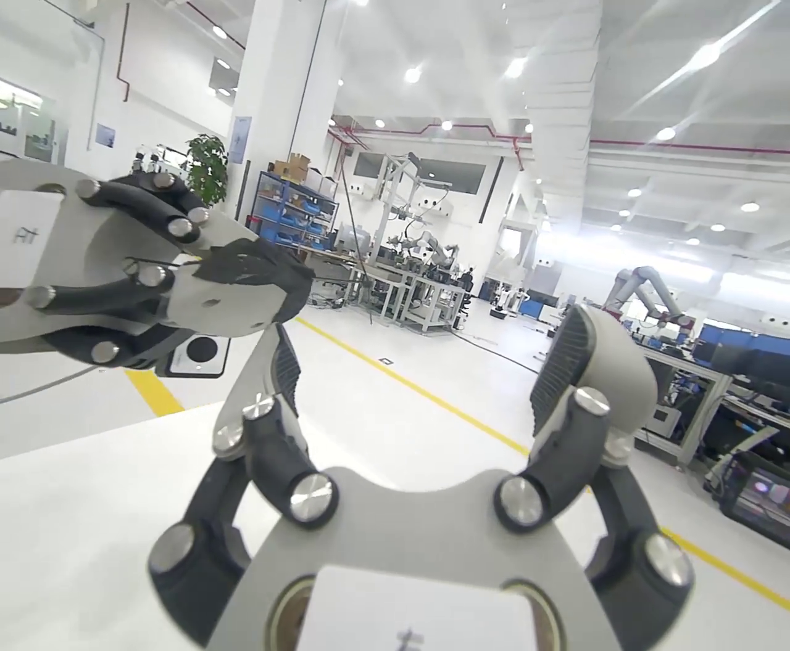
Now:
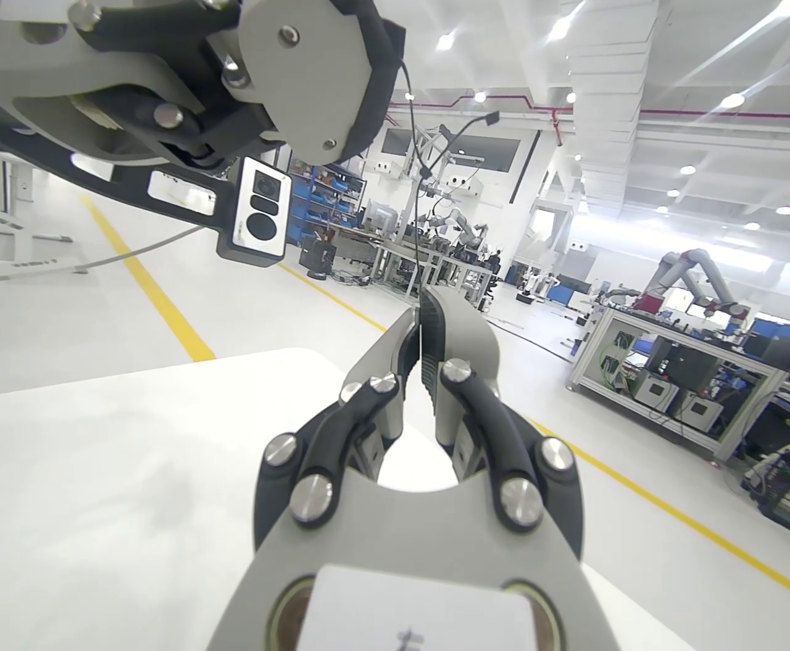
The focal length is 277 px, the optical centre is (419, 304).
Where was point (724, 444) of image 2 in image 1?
[686, 447]
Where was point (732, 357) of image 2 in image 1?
[684, 365]
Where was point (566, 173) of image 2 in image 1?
[529, 195]
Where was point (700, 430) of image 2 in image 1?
[663, 436]
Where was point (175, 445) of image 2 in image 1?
[118, 522]
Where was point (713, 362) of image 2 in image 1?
[669, 370]
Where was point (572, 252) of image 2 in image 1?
[539, 268]
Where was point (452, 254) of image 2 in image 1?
[425, 274]
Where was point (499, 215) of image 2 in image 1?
[469, 234]
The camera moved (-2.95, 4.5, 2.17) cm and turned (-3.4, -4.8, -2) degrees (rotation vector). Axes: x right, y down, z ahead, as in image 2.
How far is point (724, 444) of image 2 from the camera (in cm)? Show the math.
Same point in image 1: (686, 447)
Lens distortion: small
Without the rotation = (686, 447) rotated by (3.4, 4.8, 2) degrees = (720, 448)
Shift in x = 720 - 724 = -4 px, too small to triangulate
Depth by eye ≈ 228.7 cm
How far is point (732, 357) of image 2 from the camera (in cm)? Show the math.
Same point in image 1: (684, 365)
Lens distortion: small
Without the rotation = (684, 365) rotated by (3.4, 4.8, 2) degrees = (726, 363)
Shift in x = 726 - 732 = -6 px, too small to triangulate
Depth by eye ≈ 223.2 cm
